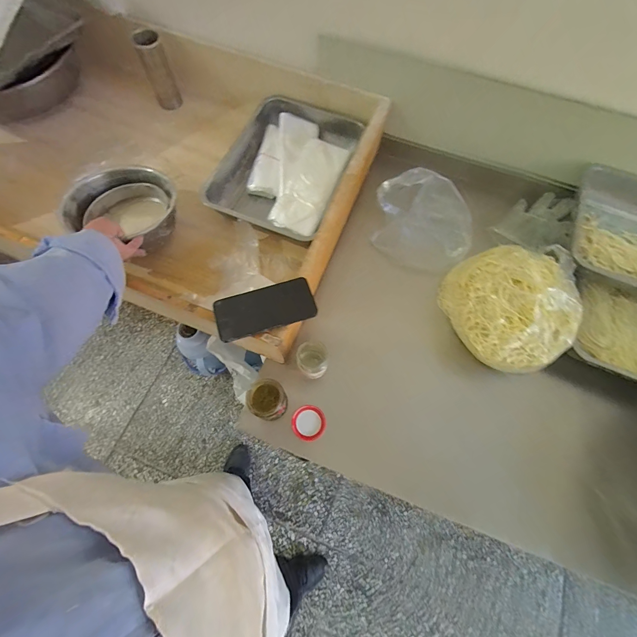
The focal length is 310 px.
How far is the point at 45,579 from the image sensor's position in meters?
0.16

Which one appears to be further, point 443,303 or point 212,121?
point 212,121

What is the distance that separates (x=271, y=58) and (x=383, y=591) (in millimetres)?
1698

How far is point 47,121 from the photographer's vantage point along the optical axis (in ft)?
2.41

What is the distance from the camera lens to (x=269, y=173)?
0.74 m

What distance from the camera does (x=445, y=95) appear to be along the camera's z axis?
2.331 ft

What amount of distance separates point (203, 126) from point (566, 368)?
1066 mm

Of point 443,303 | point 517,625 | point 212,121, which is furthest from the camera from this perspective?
point 517,625

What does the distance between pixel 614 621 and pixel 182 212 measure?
6.443 feet

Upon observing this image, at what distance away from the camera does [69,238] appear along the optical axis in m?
0.42

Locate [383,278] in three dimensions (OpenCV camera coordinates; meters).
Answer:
(0.163, -0.101, 0.770)

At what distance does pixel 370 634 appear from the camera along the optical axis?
3.580 ft

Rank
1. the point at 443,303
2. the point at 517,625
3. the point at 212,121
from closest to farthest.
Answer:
the point at 443,303, the point at 212,121, the point at 517,625

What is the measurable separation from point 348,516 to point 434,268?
1.02 meters

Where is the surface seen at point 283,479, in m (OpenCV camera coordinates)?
(-0.142, 0.646, 1.244)

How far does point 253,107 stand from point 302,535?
1.42m

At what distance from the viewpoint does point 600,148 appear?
26.79 inches

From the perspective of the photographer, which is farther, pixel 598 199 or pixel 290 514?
pixel 290 514

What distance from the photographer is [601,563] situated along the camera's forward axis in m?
0.56

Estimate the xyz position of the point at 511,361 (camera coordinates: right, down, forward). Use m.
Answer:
(0.362, 0.080, 0.581)

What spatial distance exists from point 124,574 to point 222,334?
0.34 m

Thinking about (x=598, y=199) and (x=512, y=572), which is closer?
(x=598, y=199)

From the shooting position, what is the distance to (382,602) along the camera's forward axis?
112.4 centimetres
